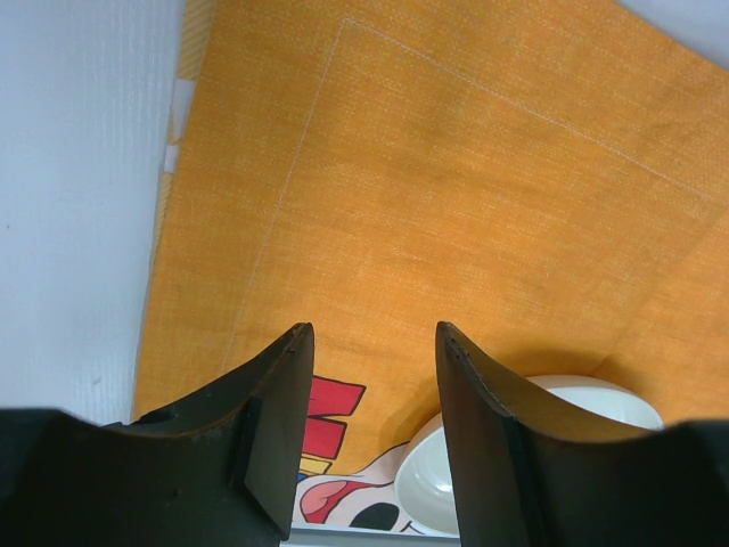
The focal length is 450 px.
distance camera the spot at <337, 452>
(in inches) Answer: 12.9 in
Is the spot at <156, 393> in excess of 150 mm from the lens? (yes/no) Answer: yes
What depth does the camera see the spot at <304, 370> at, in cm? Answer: 13.0 cm
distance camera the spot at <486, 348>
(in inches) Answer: 11.1 in
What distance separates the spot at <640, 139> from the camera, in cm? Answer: 21.0 cm
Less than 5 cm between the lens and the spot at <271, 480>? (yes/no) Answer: no
